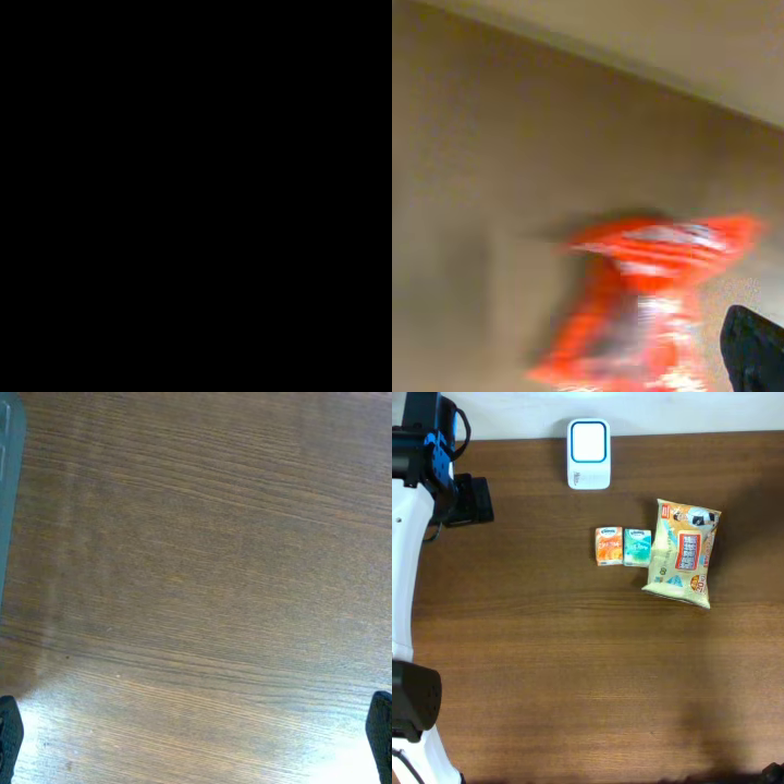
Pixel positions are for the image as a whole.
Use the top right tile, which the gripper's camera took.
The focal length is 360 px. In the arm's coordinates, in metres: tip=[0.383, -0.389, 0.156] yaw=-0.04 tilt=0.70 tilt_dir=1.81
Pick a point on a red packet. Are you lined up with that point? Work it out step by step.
Red packet: at (648, 293)
Spot straight below the gripper: (599, 297)
Error right in the image ≈ 0.033 m
Error up in the image ≈ 0.002 m
Image right, in the arm's axes = (cos(yaw), sin(yaw)) = (cos(-0.04), sin(-0.04)) = (0.999, -0.040)
Image up, in the arm's axes = (-sin(yaw), cos(yaw)) = (0.040, 0.999)
Move = error right × image right + error up × image up = 0.033 × (0.999, -0.040) + 0.002 × (0.040, 0.999) = (0.033, 0.001) m
New position = tip + move = (0.383, -0.389) + (0.033, 0.001) = (0.416, -0.388) m
Length of the move = √(0.033² + 0.001²) = 0.033 m
Lined up (within 0.02 m)? 0.033 ≥ 0.02, so no
